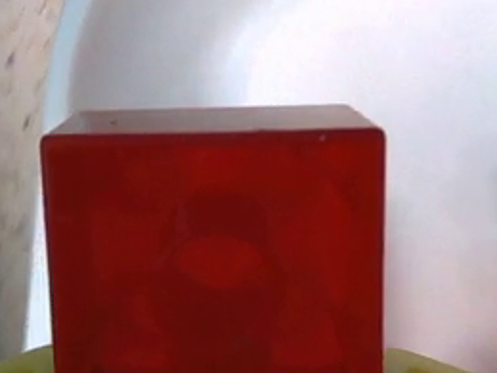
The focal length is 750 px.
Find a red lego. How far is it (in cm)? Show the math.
Position in the image: (216, 236)
Edges: (54, 334), (381, 334)
Apparent span = 381 - 54 = 327 px
True span ≈ 3.0 cm
Distance from the camera = focal length × true span / apparent span = 750 × 3.0 / 327 = 6.9 cm
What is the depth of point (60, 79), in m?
0.133
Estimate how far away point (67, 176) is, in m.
0.068
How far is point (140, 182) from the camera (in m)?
0.067
